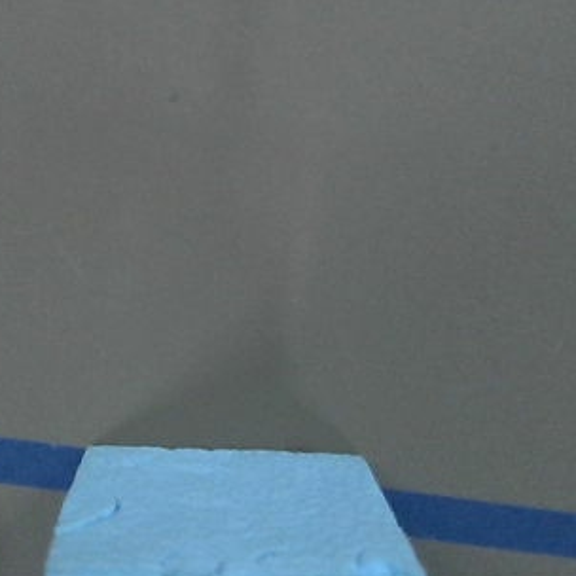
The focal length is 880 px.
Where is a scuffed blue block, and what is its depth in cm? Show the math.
Location: (203, 563)
Edges: (48, 562), (417, 562)
Size in pixels = 417 - 48 = 369 px
Real size ≈ 5.6 cm
Depth = focal length * real size / size in pixels = 880 * 5.6 / 369 = 13.4 cm
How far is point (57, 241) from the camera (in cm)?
18.4
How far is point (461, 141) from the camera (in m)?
0.18
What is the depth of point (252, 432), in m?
0.19
